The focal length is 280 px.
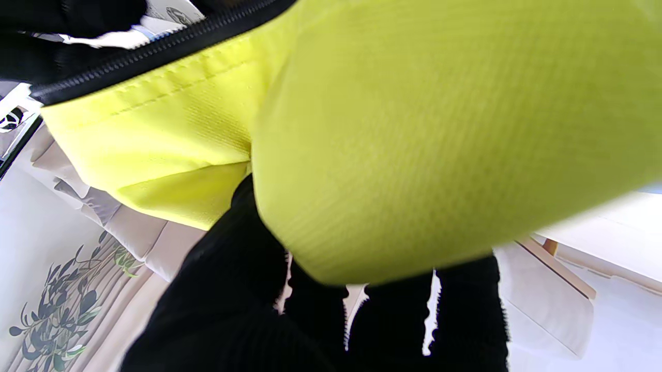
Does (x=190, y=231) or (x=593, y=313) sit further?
(x=190, y=231)

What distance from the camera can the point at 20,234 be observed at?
75.1 centimetres

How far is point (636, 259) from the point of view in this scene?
34.5 cm

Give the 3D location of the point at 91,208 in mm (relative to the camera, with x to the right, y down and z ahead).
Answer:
(-622, 46, 775)

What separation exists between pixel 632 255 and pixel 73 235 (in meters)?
1.110

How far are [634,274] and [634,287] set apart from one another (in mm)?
32

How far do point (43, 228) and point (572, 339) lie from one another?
119.3 centimetres

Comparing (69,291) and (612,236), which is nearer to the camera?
(612,236)

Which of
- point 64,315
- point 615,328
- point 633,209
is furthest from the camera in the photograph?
point 64,315

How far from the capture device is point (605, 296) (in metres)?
0.445

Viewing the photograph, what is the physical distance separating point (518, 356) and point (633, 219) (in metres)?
0.278

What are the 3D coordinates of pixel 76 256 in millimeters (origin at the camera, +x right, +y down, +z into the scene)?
(-610, 163, 709)

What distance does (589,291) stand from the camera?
1.483 ft

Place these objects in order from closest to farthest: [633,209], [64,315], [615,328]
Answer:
[633,209] → [615,328] → [64,315]

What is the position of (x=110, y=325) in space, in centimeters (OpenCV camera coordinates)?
(-44.5, 28.9, 60.5)

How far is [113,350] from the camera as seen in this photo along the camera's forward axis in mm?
582

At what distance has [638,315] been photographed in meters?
0.427

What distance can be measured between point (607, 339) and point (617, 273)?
0.105 m

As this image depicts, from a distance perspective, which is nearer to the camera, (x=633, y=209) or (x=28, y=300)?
(x=633, y=209)

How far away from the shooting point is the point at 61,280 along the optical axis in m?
0.677

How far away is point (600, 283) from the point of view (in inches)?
17.85

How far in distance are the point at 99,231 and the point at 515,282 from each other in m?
0.945

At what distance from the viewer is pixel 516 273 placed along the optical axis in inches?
18.68
